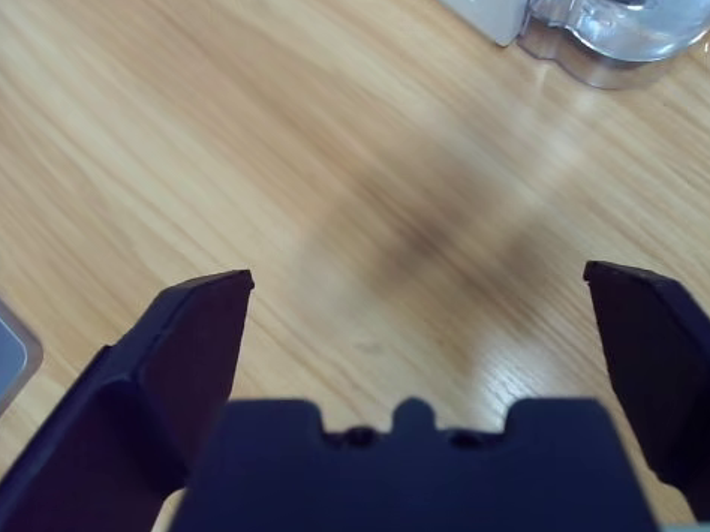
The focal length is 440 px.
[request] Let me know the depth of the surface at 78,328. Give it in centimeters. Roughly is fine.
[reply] 25 cm
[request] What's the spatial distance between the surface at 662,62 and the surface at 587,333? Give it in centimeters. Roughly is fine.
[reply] 12 cm
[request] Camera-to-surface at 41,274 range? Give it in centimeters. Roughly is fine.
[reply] 26 cm
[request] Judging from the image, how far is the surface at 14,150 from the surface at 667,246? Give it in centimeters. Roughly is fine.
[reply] 34 cm
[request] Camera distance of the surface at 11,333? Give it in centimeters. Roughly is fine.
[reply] 25 cm
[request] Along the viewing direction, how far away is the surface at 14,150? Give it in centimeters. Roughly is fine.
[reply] 27 cm
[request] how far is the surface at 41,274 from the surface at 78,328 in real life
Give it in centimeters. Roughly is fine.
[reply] 4 cm
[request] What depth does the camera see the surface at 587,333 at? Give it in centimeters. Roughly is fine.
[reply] 20 cm
